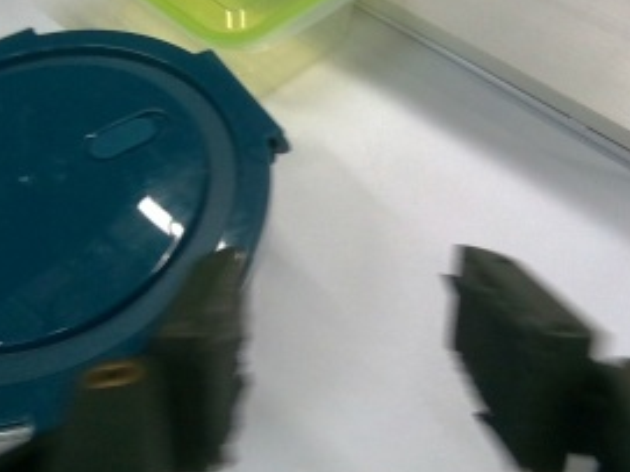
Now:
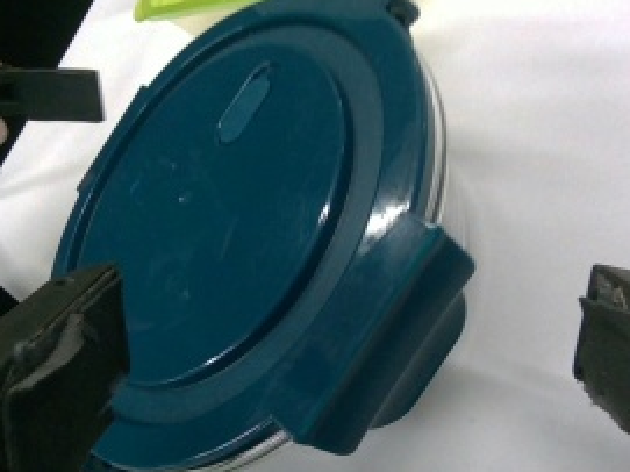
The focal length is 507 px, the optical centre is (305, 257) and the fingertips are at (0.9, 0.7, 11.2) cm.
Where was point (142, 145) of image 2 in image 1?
out of view
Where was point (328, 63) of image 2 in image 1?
[208, 145]
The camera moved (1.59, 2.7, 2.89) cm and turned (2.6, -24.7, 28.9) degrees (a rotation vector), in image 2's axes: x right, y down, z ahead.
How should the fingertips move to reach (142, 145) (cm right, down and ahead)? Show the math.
In image 1: out of view, so can't triangulate
Estimated depth ≈ 17.8 cm
Right of the camera = (x - centre x) × depth / focal length = (142 - 305) × 17.8 / 507 = -5.7 cm
Down from the camera = (y - centre y) × depth / focal length = (145 - 257) × 17.8 / 507 = -3.9 cm
Offset = (right, down, depth) - fingertips = (-5.7, -3.9, 17.8) - (0.9, 0.7, 11.2) = (-6.6, -4.6, 6.6) cm
Is that point where the fingertips would close? no
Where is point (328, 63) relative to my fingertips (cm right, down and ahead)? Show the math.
In image 1: (208, 145)
Lens distortion: small
With the camera's turn undone = (208, 145) rotated by (-2.6, 24.7, -28.9) degrees = (384, 175)
Parallax in y = 175 - 63 = 112 px
Pixels from centre = 175 - 257 = -82 px
Depth = (focal length × move down - pixels from centre × move ahead) / parallax = (507 × 2.7 - (-82) × 2.89) / 112 = (1368.9 - (-236.98)) / 112 = 1605.88 / 112 = 14.3 cm
Right of the camera = (x - centre x) × depth / focal length = (328 - 305) × 14.3 / 507 = 0.6 cm
Down from the camera = (y - centre y) × depth / focal length = (63 - 257) × 14.3 / 507 = -5.5 cm
Offset = (right, down, depth) - fingertips = (0.6, -5.5, 14.3) - (0.9, 0.7, 11.2) = (-0.3, -6.2, 3.1) cm
Is that point where the fingertips would close? no
